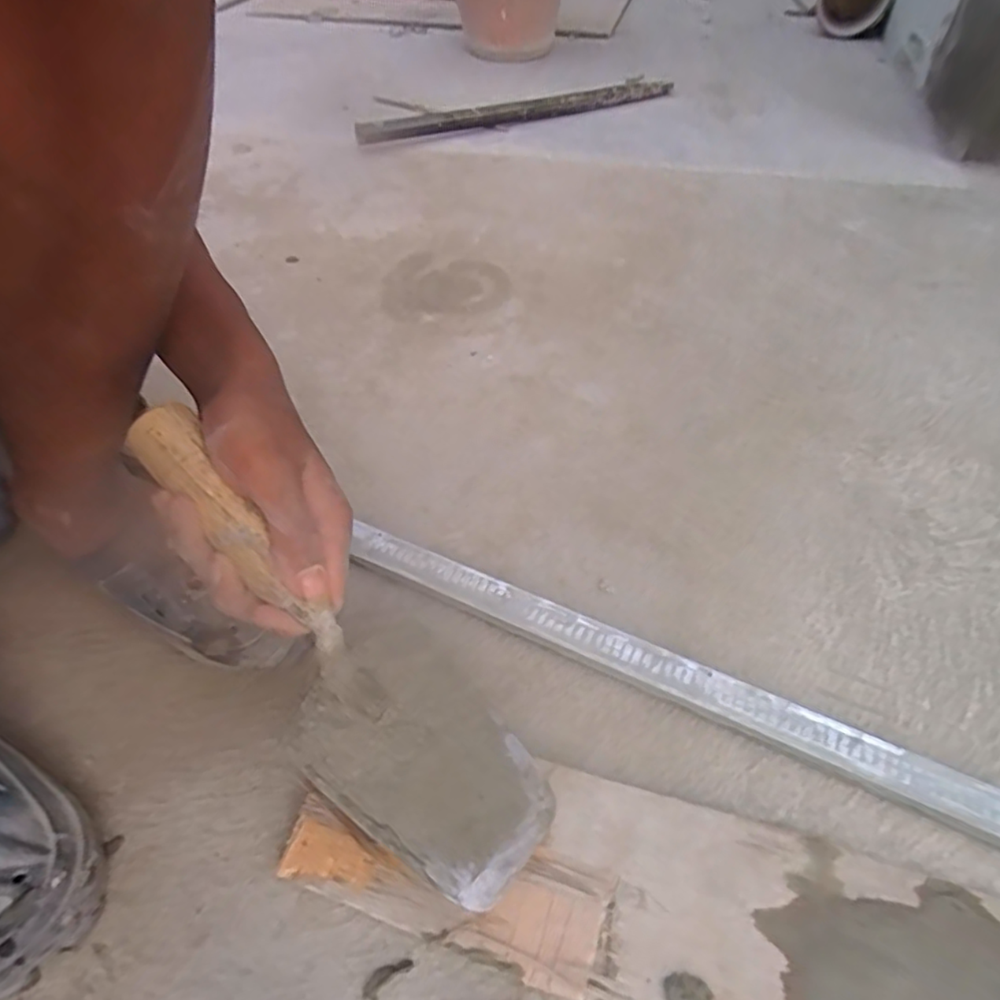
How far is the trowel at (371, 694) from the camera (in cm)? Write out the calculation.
Edges: (127, 443), (542, 842)
Actual size ≈ 28.8 cm
Apparent size = √((542 − 127)² + (842 − 443)²) = 576 px
Focal length ≈ 610 px
Distance from the camera = focal length × actual size / apparent size = 610 × 28.8 / 576 = 30.5 cm
